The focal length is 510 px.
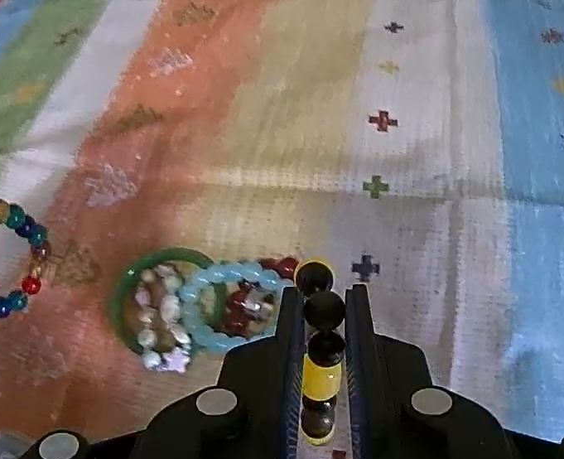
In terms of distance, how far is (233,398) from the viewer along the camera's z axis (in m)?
0.083

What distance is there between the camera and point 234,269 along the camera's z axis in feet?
0.964

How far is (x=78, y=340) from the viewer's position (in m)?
0.297

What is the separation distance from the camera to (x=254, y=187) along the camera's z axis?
0.337 m

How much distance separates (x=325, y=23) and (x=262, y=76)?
0.082 m

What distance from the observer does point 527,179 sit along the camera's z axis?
0.305 metres

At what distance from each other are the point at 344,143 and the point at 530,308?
0.164m

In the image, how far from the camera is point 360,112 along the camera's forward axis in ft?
1.166

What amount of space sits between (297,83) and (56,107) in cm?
21.7

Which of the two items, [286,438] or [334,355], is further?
[334,355]

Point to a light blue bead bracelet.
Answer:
[222,306]

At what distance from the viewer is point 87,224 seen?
34.3 centimetres

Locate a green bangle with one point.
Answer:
(158, 258)

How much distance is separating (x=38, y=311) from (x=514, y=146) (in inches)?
13.38

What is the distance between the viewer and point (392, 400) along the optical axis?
0.084 m

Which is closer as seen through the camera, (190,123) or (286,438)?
(286,438)

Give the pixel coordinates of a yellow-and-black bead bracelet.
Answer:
[321,355]

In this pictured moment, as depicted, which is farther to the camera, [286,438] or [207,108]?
[207,108]

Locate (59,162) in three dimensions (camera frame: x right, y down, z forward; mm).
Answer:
(-179, -50, 377)

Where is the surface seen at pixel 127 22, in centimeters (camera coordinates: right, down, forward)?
(-16.0, -20.3, 46.6)
